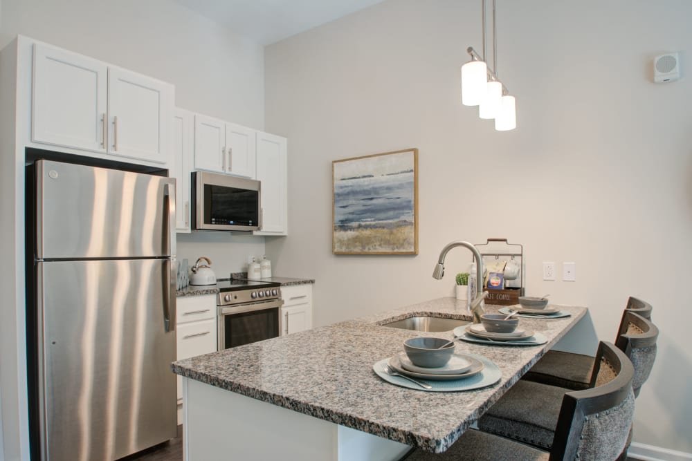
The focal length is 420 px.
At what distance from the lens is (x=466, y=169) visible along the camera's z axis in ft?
9.83

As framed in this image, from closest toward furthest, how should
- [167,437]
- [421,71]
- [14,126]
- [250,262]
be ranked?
[14,126]
[167,437]
[421,71]
[250,262]

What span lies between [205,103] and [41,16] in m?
1.28

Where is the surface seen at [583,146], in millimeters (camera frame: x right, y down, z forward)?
(1424, -502, 2545)

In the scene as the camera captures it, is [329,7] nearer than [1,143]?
No

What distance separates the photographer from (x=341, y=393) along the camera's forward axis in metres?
0.97

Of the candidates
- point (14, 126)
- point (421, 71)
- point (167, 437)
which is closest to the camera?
point (14, 126)

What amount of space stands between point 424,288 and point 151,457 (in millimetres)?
2057

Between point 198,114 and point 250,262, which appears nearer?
point 198,114

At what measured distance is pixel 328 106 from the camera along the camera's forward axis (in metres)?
3.81

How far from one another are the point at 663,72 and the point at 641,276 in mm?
1110

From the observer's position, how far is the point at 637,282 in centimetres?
237

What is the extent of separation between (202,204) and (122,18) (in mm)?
1507

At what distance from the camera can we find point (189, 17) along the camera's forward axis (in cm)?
366

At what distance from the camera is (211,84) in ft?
12.6

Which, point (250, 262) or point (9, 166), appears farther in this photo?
point (250, 262)

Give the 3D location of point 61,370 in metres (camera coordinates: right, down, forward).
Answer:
(-1.42, 0.70, 2.12)

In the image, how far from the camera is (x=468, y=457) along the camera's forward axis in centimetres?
109

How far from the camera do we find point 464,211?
3.00 meters

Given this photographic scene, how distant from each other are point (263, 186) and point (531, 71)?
231cm

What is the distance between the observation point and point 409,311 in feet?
7.63

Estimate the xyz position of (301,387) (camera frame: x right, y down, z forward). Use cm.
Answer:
(-11, 37, 101)

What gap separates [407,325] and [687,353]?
1.48 meters
